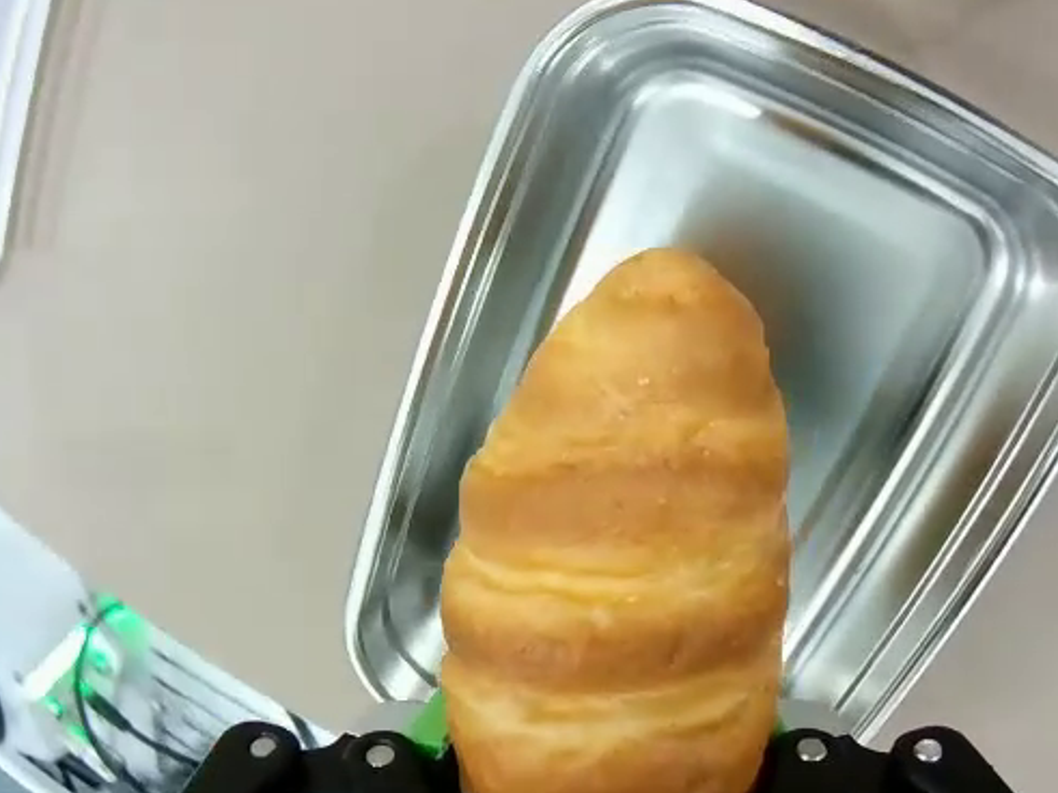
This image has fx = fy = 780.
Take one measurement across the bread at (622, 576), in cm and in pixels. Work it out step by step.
Actual size ≈ 4.7 cm
Endpoints: (444, 576), (787, 576)
Size in the image = 787 - 444 = 343 px
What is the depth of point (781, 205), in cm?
18.1
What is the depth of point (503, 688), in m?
0.096
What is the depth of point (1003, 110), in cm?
16.6
